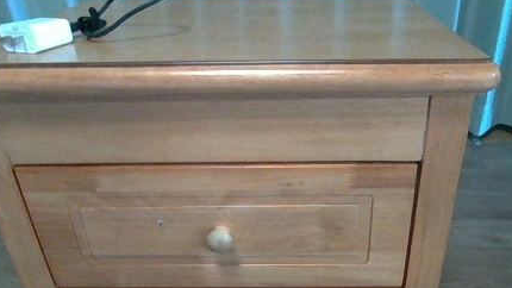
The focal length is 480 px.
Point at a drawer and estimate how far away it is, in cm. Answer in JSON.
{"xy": [329, 224], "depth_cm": 47.1}
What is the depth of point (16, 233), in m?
0.475
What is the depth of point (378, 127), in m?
0.414
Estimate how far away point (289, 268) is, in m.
0.501
